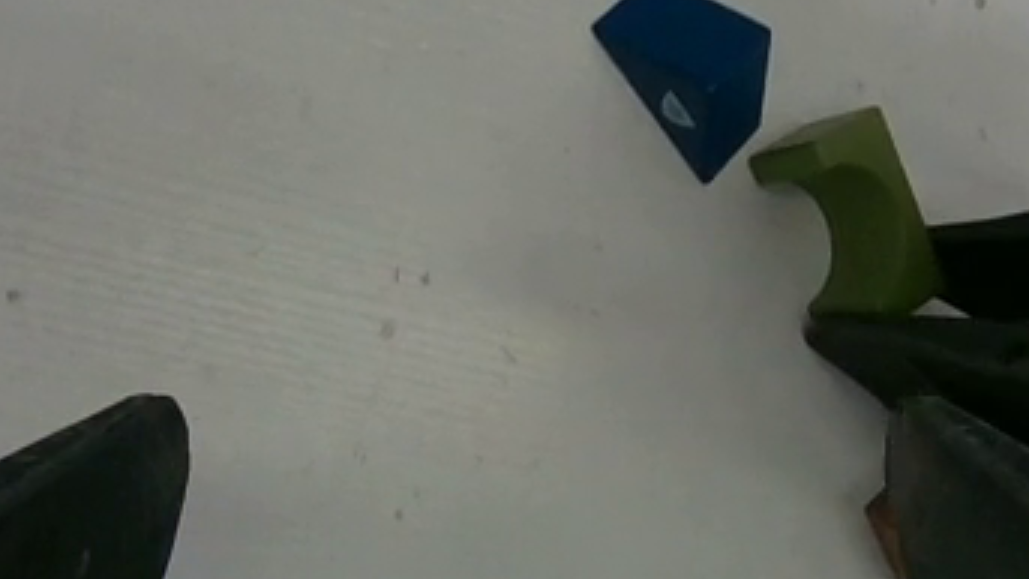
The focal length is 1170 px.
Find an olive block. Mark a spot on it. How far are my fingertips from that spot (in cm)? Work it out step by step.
Where the fingertips would meet: pixel (524, 478), depth ~ 14.8 cm
Olive block: pixel (856, 214), depth ~ 35.3 cm
Forward = object depth - fingertip depth = 35.3 - 14.8 = 20.5 cm
Right of the fingertips ~ 8.9 cm
Down from the fingertips ~ -4.6 cm
Distance = sqrt(forward**2 + right**2 + down**2) = sqrt(20.5**2 + 8.9**2 + (-4.6)**2) = 22.8 cm
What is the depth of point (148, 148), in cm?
26.2
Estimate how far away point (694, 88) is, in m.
0.317
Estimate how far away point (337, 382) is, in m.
0.281
